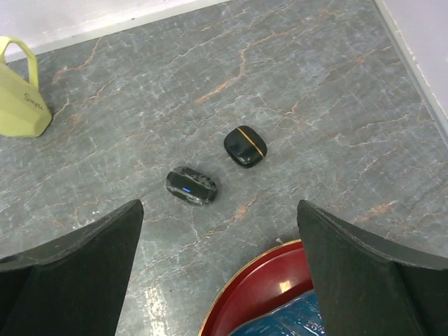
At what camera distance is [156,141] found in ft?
1.244

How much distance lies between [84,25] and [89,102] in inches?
5.92

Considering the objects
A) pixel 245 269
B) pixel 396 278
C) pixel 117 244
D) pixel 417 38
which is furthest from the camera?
pixel 417 38

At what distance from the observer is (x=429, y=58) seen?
363 millimetres

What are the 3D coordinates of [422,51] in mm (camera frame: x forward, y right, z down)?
(369, 273, -160)

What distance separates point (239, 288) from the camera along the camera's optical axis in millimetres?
302

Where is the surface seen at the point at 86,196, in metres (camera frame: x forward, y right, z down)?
(0.368, -0.184, 0.037)

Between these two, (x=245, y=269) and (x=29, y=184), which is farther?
(x=29, y=184)

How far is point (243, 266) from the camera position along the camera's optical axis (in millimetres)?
322

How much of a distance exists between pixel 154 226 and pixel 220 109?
0.181 metres

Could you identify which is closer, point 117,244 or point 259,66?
point 117,244

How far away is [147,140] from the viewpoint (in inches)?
15.02

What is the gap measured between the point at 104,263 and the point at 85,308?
0.056 feet

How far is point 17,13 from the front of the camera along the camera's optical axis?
0.412m

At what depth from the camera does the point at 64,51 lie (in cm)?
44.3

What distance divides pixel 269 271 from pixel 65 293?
0.862ft

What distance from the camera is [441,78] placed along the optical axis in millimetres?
352
